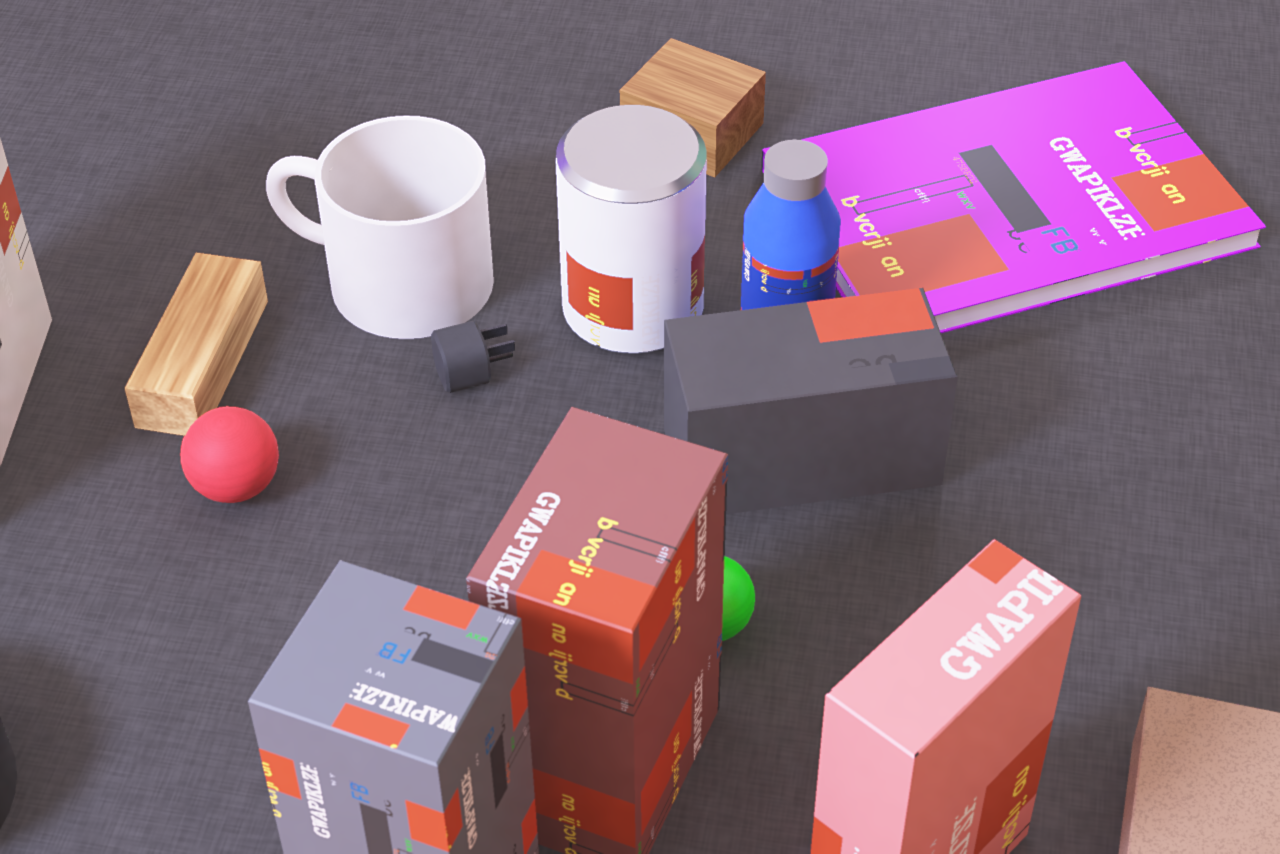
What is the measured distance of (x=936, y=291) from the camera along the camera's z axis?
1120 millimetres

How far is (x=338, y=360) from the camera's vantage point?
111.0 cm

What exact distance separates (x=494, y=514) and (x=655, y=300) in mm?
139

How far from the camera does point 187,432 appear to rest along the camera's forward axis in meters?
1.02

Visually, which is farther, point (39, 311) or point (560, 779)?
point (39, 311)

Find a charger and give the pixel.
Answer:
[467, 354]

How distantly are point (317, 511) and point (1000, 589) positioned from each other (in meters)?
0.38

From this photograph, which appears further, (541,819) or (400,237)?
(400,237)

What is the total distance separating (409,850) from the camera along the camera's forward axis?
0.75 m

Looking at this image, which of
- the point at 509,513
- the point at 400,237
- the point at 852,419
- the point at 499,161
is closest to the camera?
the point at 509,513

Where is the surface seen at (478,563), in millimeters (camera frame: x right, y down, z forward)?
(-60, 51, 797)

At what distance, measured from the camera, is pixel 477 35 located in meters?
1.30

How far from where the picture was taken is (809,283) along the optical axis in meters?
1.05

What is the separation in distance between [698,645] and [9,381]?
1.317ft

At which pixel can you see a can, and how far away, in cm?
[631, 225], 104.2 cm

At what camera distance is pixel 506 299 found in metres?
1.14

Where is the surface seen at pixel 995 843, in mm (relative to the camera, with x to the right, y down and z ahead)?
(145, 170, 880)

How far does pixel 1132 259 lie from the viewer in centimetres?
113.6

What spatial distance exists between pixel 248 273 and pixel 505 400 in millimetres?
151
